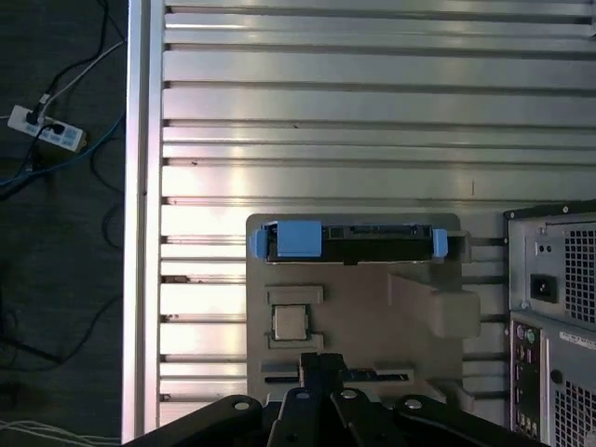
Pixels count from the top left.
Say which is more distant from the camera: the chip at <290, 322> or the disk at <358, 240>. In terms of distance to the camera, between the chip at <290, 322> and the disk at <358, 240> the larger belongs to the chip.
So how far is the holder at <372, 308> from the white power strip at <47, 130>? The straight-line distance between the holder at <372, 308> and the white power strip at <47, 130> is 126.0 centimetres.
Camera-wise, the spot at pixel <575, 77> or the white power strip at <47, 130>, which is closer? Of the spot at pixel <575, 77> and the white power strip at <47, 130>, nearest the camera position is the spot at pixel <575, 77>.
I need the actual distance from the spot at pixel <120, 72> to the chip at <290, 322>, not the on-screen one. A string stretched from the spot at pixel <120, 72> to the chip at <290, 322> would measure 119.9 centimetres.
